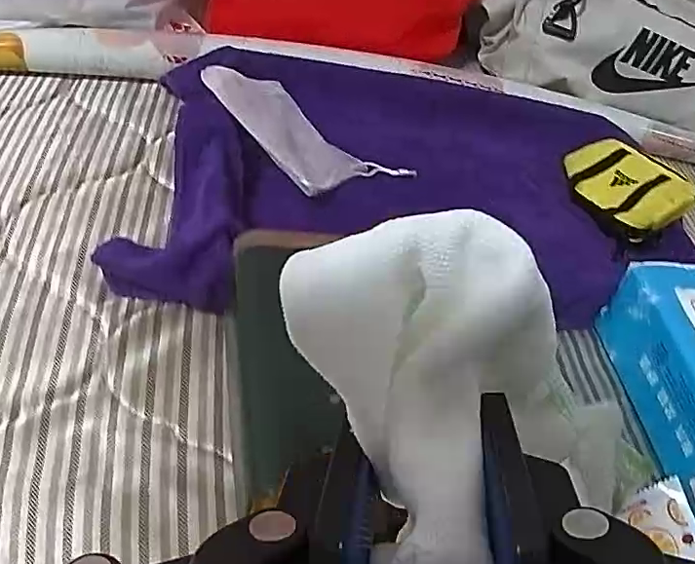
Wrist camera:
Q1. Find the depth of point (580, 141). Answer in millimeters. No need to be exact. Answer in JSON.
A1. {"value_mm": 476}

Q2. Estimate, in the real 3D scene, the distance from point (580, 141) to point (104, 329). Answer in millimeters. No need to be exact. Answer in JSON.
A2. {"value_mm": 402}

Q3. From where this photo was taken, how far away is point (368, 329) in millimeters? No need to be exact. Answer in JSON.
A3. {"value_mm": 97}

